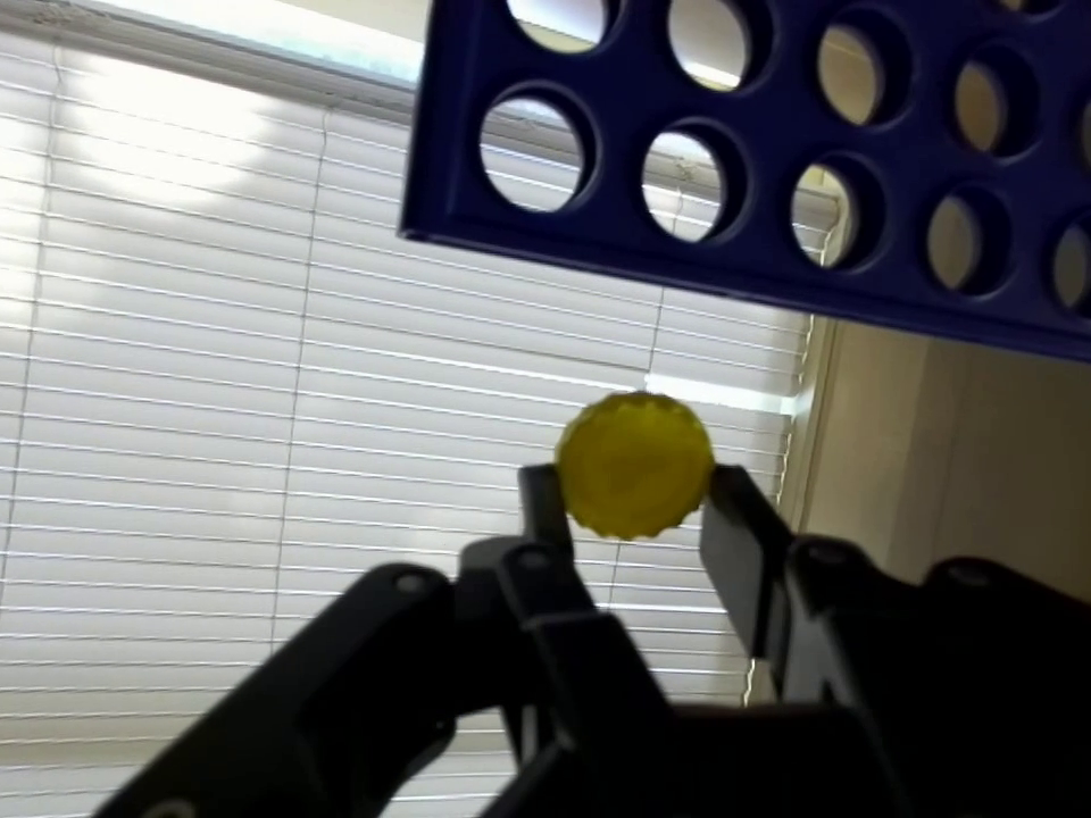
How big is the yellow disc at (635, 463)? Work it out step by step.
True span ~ 2.9 cm
Edges: (560, 480), (710, 448)
Span in the image = sqrt((710 - 560)**2 + (480 - 448)**2) = 153 px
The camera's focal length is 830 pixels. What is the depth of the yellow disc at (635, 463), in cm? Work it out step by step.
Depth = focal length * true span / span in the image = 830 * 2.9 / 153 = 15.7 cm
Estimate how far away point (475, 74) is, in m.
0.17
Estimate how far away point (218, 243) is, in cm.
66.5
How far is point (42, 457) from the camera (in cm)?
63.8
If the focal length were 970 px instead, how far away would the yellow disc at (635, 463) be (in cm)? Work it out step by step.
Depth = focal length * true span / span in the image = 970 * 2.9 / 153 = 18.4 cm
